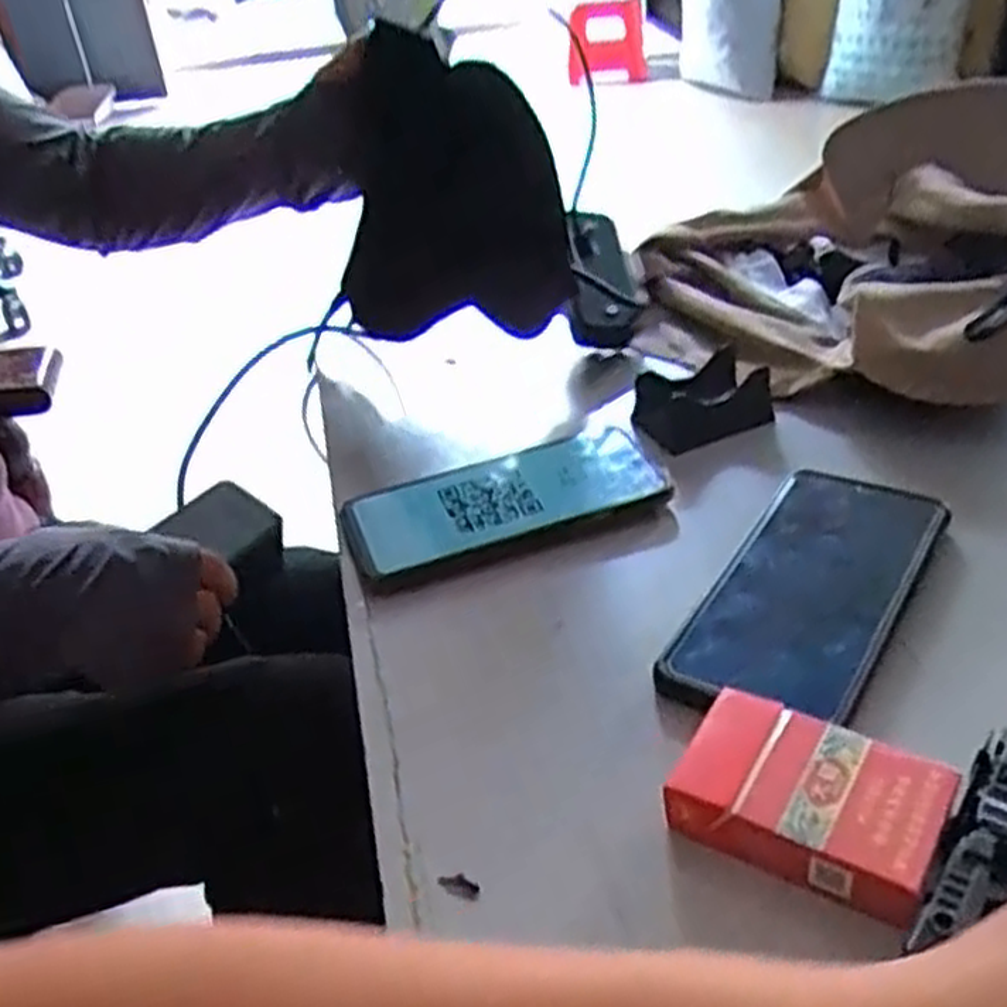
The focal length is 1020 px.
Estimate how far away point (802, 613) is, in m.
0.448
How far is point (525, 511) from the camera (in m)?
0.530
